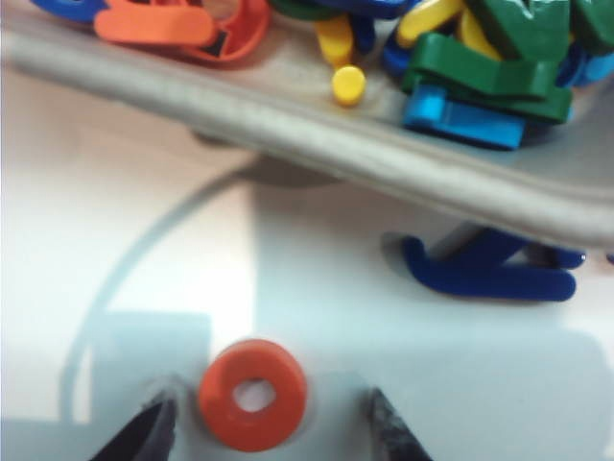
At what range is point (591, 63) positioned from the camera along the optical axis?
0.086 meters

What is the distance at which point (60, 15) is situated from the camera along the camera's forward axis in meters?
0.094

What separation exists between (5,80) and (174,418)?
0.297ft

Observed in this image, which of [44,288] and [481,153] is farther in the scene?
[44,288]

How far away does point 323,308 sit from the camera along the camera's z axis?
0.334ft

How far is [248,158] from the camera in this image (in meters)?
0.101

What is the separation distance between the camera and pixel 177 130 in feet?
0.335

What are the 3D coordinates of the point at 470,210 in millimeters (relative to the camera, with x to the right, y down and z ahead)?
(17, -2, 48)

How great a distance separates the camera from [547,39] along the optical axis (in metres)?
0.077

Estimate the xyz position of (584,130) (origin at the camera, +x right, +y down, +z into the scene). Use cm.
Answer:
(5.3, -1.9, 8.6)

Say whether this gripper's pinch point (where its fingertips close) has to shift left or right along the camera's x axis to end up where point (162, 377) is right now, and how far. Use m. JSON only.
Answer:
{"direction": "left", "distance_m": 0.028}

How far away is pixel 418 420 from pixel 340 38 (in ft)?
0.285

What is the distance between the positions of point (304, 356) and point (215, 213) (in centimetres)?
4.0

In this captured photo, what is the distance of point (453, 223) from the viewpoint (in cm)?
9.7

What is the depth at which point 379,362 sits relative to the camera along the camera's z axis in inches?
4.00

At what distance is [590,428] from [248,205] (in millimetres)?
93

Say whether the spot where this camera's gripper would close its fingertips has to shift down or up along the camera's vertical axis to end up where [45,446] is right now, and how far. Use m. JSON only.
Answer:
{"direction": "down", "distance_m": 0.018}

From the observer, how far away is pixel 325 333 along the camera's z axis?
0.336 feet

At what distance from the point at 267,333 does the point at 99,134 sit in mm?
62

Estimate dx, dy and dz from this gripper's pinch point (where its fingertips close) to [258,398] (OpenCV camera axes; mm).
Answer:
(-4, 3, 9)

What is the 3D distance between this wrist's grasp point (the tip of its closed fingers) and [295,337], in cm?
1.5

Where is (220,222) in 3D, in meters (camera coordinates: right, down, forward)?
(-0.022, -0.002, 0.103)

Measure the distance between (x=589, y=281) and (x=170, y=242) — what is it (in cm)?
9.5
